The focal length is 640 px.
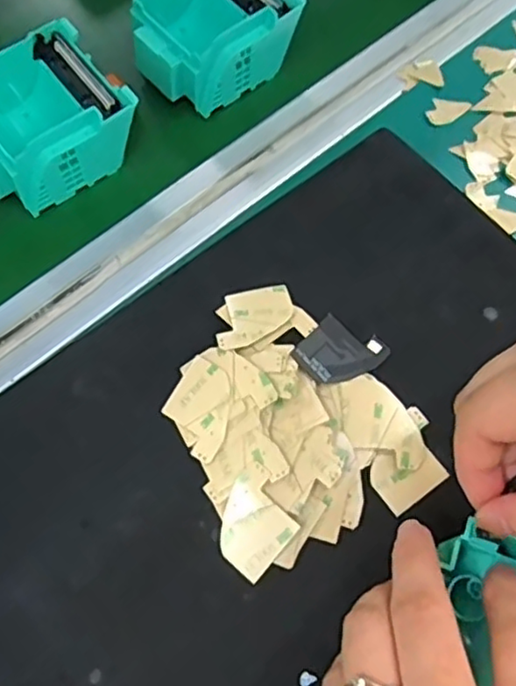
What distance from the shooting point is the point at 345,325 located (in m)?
0.298

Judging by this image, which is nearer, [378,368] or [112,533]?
[112,533]

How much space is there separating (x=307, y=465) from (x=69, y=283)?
5.75 inches

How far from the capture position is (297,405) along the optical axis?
0.903 feet

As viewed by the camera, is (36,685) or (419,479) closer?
(36,685)

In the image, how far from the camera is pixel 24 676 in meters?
0.239

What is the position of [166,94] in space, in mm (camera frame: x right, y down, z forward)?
(-52, -140, 357)

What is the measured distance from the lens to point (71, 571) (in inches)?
10.05

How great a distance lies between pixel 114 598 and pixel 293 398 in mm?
108

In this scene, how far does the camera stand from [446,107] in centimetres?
36.1

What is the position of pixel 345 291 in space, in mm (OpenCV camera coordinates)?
(41, -24, 305)

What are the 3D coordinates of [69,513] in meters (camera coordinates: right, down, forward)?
(-0.078, 0.071, 0.264)

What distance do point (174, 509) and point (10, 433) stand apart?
8.0cm

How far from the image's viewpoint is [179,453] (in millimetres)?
271

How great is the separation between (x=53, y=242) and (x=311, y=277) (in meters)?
0.139

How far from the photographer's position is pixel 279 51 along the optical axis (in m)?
0.359

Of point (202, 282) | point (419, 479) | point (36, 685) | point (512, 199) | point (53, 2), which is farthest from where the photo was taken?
point (53, 2)

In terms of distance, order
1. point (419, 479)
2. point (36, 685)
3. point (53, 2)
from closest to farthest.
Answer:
point (36, 685) → point (419, 479) → point (53, 2)

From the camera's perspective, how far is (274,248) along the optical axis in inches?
12.37

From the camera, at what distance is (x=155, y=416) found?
0.278 m

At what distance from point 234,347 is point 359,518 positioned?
89mm

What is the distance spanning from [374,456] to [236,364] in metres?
0.070

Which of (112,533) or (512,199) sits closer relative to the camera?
(112,533)
